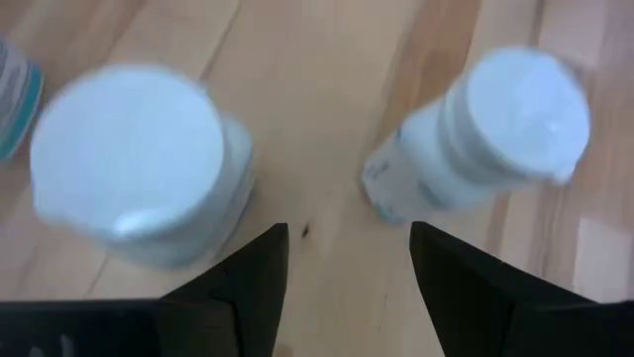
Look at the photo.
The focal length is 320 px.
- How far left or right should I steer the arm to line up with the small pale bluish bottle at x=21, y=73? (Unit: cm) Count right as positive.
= -13.5
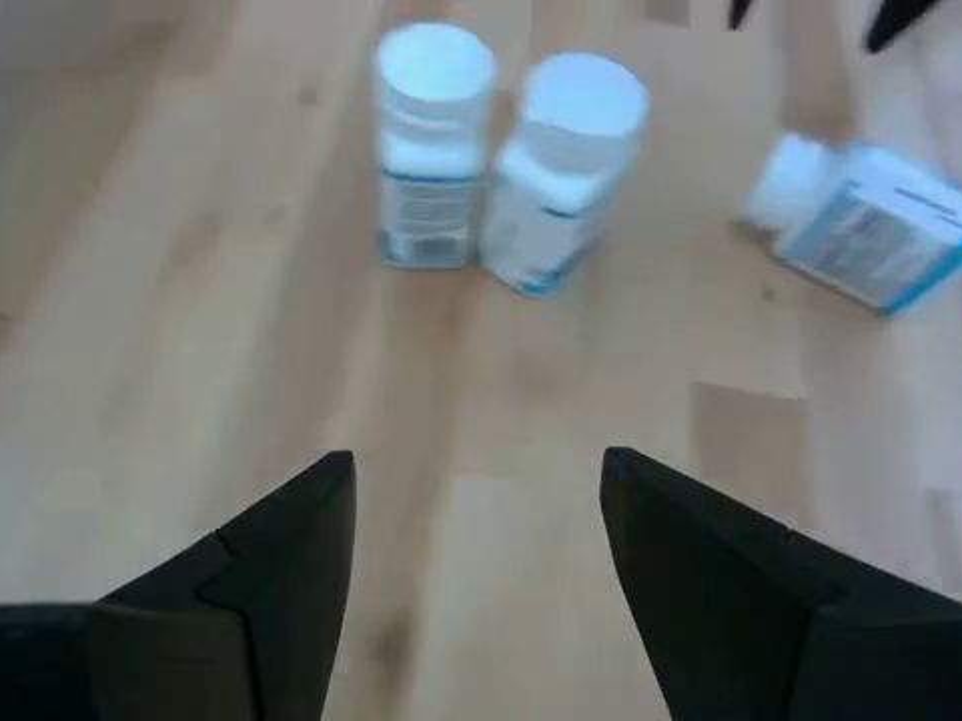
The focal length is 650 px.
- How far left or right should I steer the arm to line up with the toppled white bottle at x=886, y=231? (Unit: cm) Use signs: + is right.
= +16.9
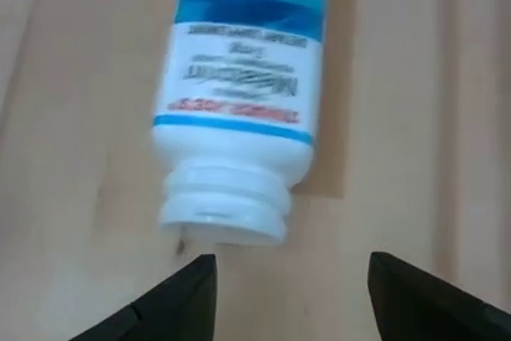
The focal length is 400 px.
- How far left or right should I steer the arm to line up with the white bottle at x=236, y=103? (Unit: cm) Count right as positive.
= -1.6
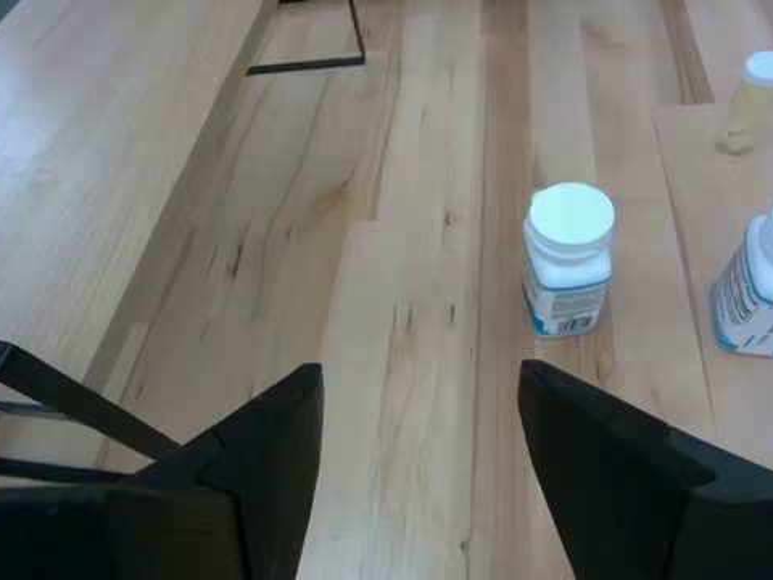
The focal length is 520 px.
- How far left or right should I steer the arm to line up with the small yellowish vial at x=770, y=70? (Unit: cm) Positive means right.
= +22.3
